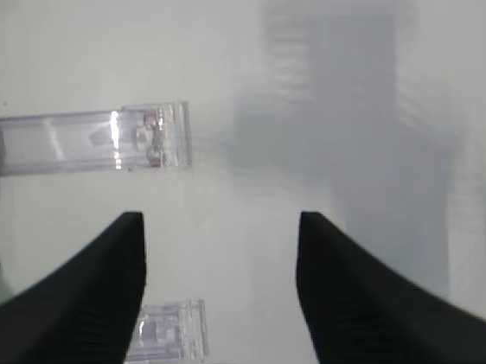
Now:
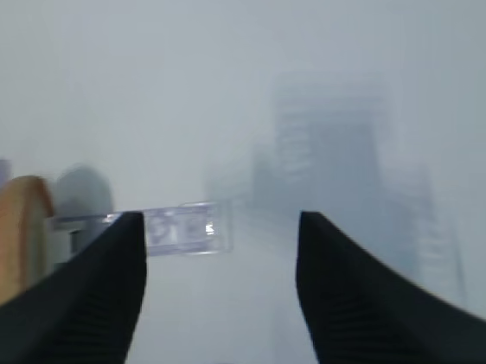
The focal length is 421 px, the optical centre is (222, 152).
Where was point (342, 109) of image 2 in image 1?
out of view
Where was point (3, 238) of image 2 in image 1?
out of view
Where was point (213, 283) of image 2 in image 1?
out of view
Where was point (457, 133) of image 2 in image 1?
out of view
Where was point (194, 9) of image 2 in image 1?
out of view
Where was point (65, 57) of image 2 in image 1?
out of view
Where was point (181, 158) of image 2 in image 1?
out of view
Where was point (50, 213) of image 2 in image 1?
out of view
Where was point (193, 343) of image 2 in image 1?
[115, 27]
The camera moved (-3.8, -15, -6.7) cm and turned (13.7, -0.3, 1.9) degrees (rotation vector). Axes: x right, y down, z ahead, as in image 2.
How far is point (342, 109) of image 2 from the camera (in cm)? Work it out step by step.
Match in image 1: out of view, so can't triangulate
Depth by eye ≈ 32.5 cm
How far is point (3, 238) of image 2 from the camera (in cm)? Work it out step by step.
Match in image 1: out of view, so can't triangulate
Depth by eye ≈ 22.4 cm
